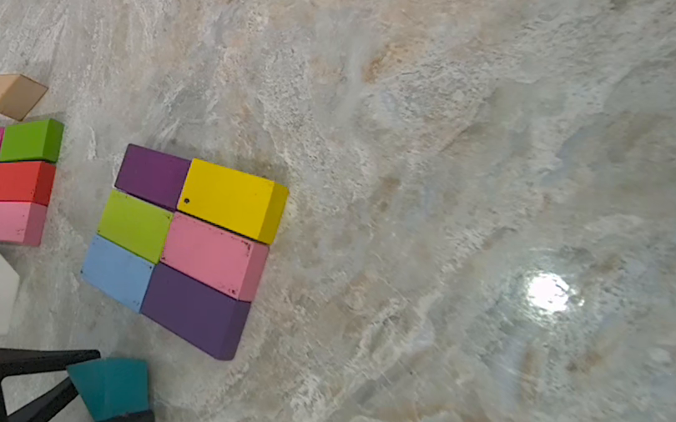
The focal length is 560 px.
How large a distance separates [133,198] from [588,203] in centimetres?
23.9

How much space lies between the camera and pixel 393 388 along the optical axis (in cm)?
26.5

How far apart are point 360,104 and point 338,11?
5.7 cm

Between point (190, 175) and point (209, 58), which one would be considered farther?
point (209, 58)

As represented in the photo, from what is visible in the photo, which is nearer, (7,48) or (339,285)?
(339,285)

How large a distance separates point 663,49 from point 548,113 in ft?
0.145

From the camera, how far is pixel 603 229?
24.5 centimetres

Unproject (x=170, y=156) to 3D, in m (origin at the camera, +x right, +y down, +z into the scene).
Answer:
(-0.104, -0.031, 0.329)

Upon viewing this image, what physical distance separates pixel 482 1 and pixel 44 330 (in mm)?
332

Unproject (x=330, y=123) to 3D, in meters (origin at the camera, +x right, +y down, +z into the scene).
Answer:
(-0.007, -0.044, 0.304)

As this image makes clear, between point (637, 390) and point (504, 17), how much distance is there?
151 millimetres

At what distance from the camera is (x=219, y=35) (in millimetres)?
351

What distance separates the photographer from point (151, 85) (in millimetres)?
369

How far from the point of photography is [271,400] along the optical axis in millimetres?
287

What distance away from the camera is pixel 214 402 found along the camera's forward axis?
0.301 meters

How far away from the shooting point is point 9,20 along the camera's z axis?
472 millimetres

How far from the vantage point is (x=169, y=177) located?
326mm

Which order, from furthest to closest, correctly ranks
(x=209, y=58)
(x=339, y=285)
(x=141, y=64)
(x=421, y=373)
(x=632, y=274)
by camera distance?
1. (x=141, y=64)
2. (x=209, y=58)
3. (x=339, y=285)
4. (x=421, y=373)
5. (x=632, y=274)

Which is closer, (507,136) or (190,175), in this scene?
(507,136)

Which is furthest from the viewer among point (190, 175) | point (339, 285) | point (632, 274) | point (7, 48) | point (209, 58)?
point (7, 48)

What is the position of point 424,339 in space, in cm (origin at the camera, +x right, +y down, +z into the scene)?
(3.3, 5.1, 26.3)

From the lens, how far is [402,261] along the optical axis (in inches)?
10.81

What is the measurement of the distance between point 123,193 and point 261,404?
0.149 metres
